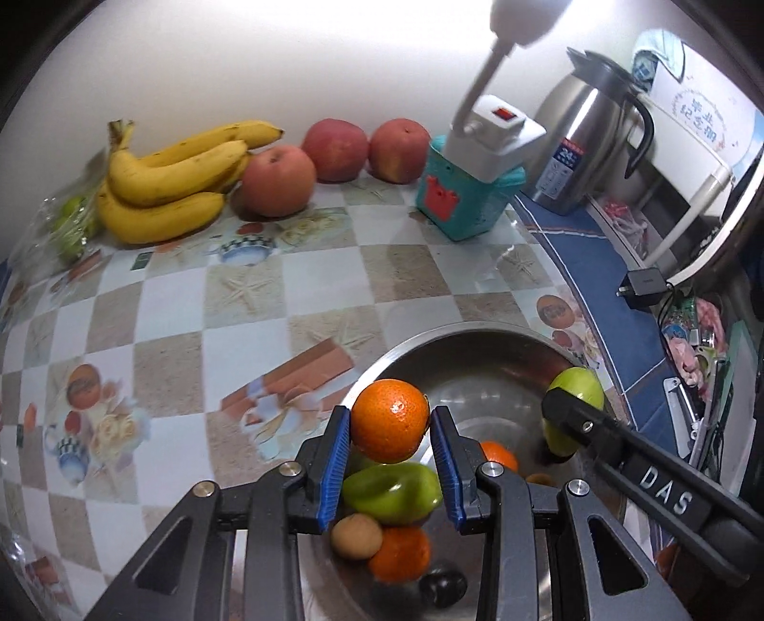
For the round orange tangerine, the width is thirty-one millimetres.
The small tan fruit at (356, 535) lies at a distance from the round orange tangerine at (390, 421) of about sixty-six millimetres.
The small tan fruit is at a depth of one hundred eighteen millimetres.
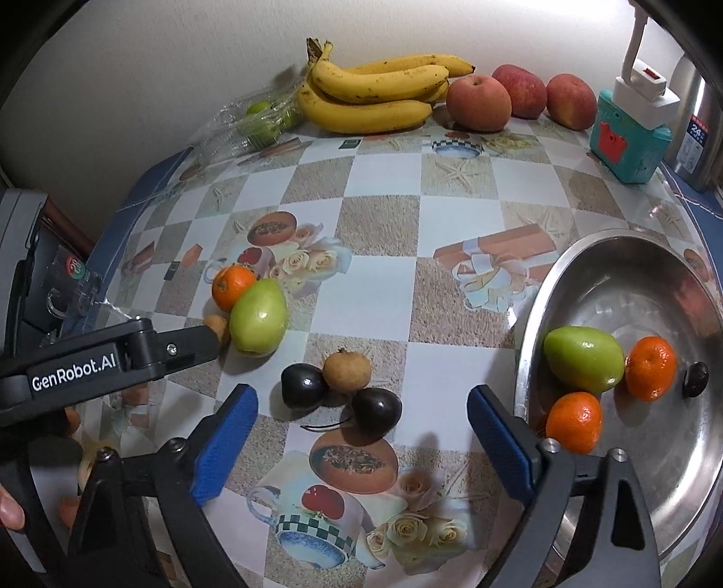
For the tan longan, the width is twenty-eight millimetres.
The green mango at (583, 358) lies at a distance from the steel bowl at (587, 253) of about seventy-one millimetres.
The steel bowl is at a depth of one hundred twenty-nine millimetres.
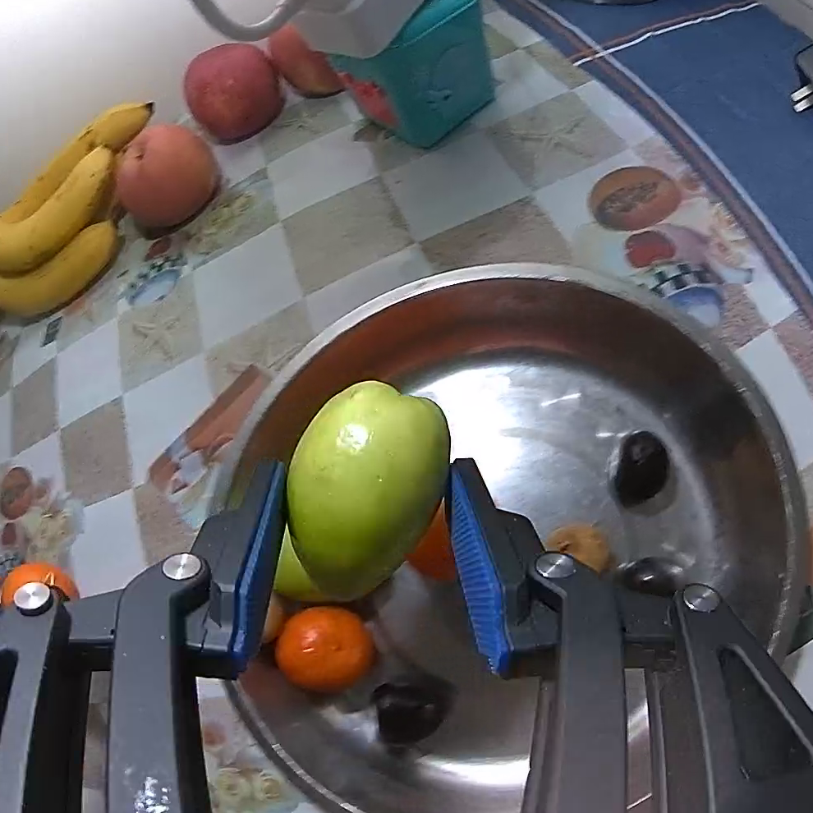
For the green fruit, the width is thirty-six millimetres.
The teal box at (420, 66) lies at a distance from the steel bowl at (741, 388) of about two hundred thirteen millimetres.
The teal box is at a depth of two hundred thirty-four millimetres.
